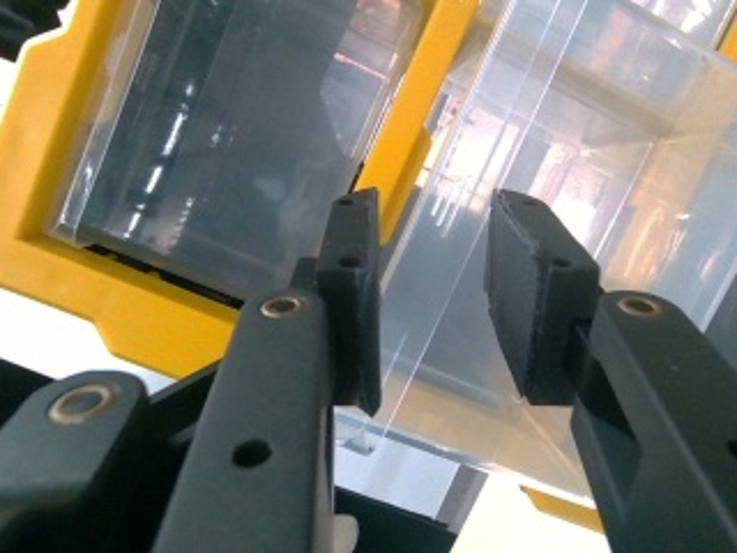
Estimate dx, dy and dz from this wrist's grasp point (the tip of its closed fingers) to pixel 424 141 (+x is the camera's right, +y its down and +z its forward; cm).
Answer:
(0.7, -3.8, 5.1)

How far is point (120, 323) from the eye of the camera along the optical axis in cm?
15.4

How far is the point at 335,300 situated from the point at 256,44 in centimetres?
11.4

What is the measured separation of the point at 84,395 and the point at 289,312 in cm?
2.9

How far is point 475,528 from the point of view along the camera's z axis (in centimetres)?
41.6

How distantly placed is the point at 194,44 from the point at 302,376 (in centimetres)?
13.5

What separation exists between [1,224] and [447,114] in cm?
13.5

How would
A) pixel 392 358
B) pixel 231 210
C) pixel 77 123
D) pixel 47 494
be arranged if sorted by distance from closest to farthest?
1. pixel 47 494
2. pixel 392 358
3. pixel 77 123
4. pixel 231 210

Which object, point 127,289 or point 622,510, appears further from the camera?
point 127,289

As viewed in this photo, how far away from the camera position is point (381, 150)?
15.7 cm

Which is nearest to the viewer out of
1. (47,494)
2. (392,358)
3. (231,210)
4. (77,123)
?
(47,494)

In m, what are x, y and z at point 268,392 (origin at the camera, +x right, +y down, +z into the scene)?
(-0.012, 0.014, 0.062)

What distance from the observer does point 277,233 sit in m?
0.171

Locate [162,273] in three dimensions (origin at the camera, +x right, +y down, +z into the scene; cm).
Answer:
(-6.8, -0.1, 16.9)

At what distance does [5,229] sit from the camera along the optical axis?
0.483 feet

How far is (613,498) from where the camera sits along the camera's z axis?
0.071 meters

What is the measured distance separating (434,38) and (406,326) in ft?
0.297

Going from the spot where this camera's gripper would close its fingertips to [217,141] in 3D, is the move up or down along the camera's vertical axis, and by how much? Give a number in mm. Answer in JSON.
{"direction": "up", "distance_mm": 39}

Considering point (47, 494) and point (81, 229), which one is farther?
point (81, 229)

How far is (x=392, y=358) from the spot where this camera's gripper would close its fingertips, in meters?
0.032

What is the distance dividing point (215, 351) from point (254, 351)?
3.68 inches

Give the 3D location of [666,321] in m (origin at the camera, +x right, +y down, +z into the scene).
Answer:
(0.046, 0.007, 0.074)

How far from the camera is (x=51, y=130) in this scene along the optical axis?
0.144 m

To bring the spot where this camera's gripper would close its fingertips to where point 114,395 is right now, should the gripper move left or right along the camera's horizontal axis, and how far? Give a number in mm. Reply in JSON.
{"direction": "left", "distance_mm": 44}

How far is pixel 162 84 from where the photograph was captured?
0.158m

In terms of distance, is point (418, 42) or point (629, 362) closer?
point (629, 362)

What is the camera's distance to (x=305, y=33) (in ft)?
0.534
